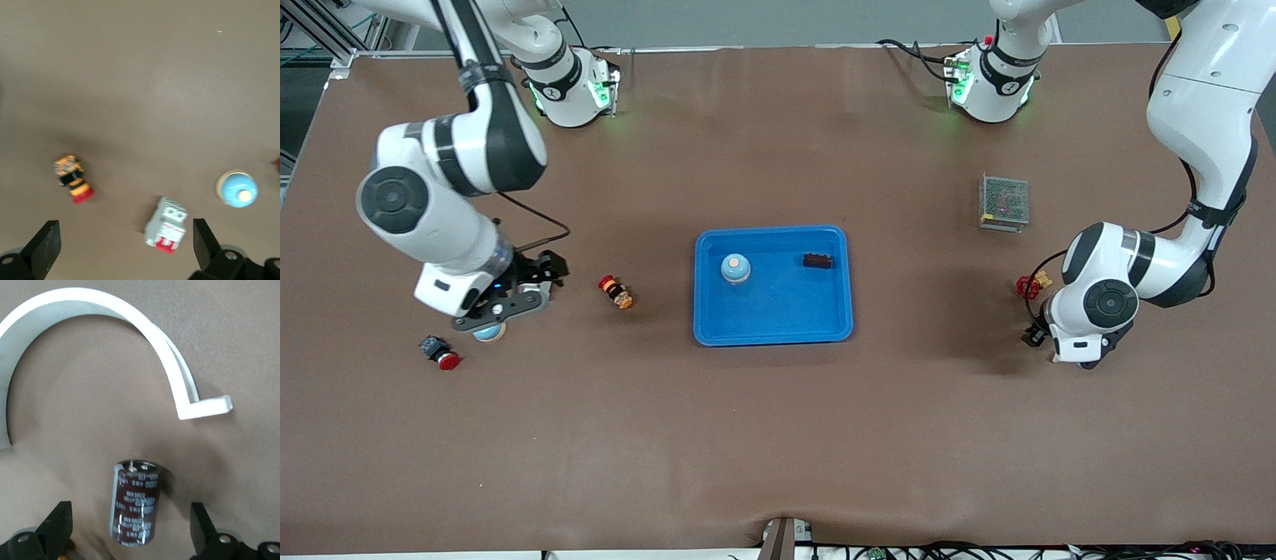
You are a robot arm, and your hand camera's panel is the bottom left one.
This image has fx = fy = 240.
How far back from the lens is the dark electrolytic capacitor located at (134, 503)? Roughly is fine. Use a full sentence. In camera coordinates, the dark electrolytic capacitor located at (134, 503) has a depth of 14 centimetres.
